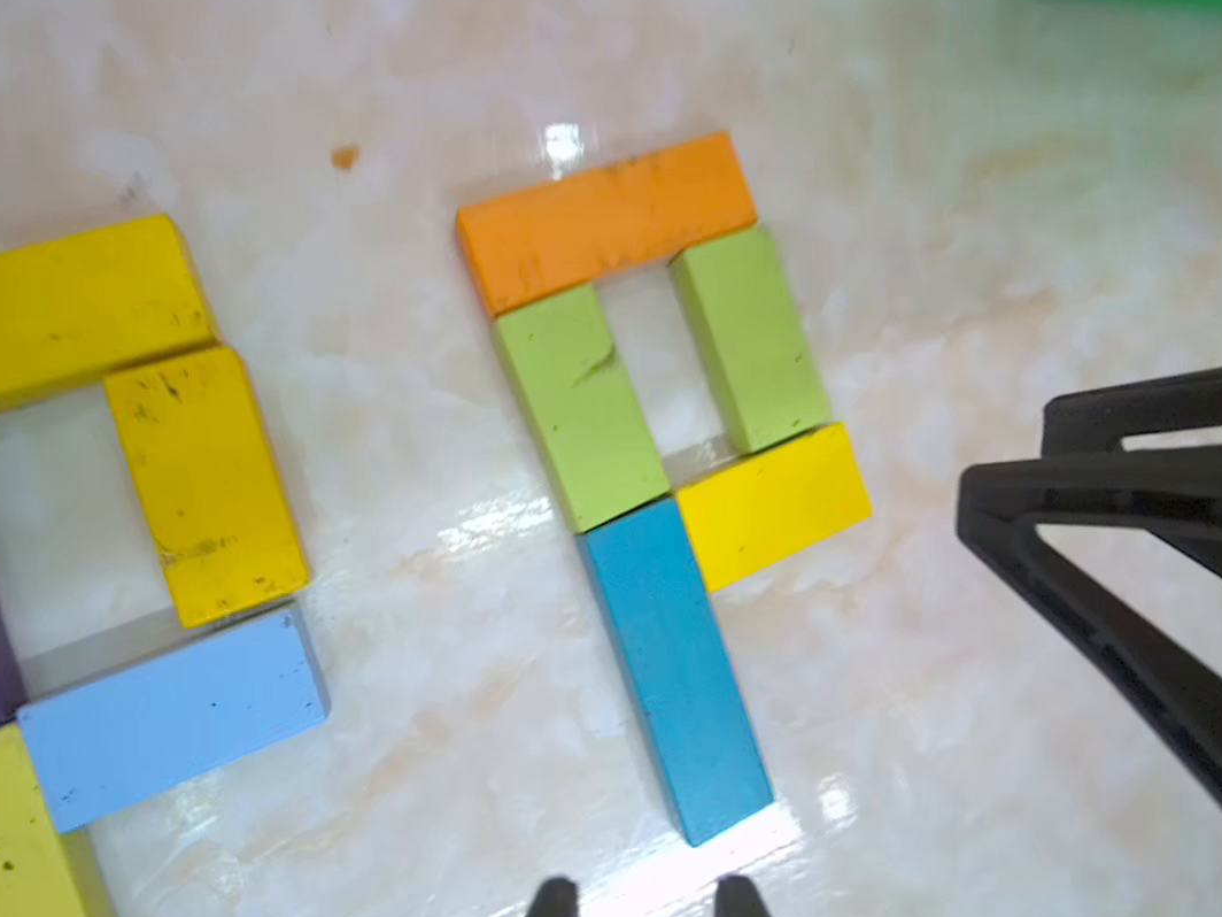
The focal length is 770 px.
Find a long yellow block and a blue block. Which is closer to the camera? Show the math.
Long yellow block: pixel (186, 410), depth ≈ 18.5 cm
Blue block: pixel (637, 554), depth ≈ 21.9 cm
Depths: 18.5 < 21.9
Answer: long yellow block
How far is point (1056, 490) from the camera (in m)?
0.142
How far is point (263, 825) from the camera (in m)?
0.199
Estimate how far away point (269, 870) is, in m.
0.198
